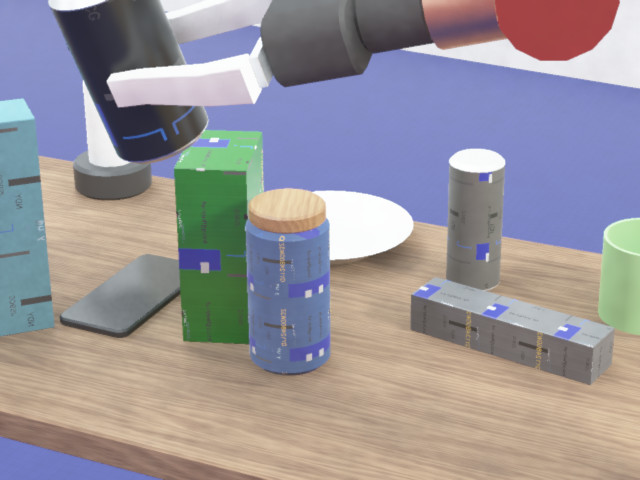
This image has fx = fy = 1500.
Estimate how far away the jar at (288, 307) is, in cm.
131.5
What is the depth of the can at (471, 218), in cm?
144.4
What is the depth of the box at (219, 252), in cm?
137.9
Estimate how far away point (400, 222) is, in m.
1.582
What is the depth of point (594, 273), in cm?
150.7
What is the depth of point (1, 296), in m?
1.381
